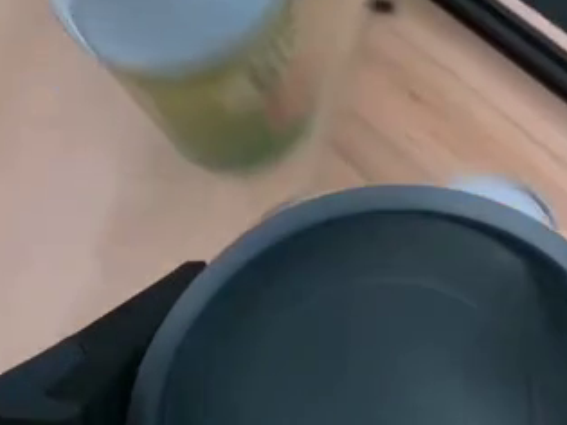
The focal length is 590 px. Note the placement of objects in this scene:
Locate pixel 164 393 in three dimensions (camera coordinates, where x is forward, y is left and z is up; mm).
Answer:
(78, 15, -24)

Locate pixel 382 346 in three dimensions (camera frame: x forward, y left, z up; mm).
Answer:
(80, -14, -18)

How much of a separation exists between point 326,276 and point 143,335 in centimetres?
2.5

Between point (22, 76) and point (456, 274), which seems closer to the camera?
point (456, 274)

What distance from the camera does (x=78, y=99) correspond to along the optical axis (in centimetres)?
26.1

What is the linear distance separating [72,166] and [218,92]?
11.1cm

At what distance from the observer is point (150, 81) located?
16.1cm

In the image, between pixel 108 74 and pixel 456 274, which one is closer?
pixel 456 274

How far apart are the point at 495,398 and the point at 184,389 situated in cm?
4.2

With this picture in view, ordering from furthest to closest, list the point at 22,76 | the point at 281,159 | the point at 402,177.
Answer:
the point at 402,177
the point at 22,76
the point at 281,159

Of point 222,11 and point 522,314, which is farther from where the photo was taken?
point 222,11

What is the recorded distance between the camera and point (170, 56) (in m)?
0.15

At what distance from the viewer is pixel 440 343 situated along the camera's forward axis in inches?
3.13

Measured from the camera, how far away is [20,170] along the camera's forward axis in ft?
0.84

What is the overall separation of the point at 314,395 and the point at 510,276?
3.1 cm

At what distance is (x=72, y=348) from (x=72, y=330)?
0.18m

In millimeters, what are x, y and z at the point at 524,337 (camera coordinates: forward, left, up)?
(79, -33, -17)

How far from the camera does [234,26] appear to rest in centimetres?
15.3

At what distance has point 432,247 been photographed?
7.8 cm

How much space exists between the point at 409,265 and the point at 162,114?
0.13 meters

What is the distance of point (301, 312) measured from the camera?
80 millimetres

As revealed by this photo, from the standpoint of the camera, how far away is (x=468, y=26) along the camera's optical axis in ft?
1.31

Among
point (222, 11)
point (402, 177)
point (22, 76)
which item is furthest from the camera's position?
point (402, 177)
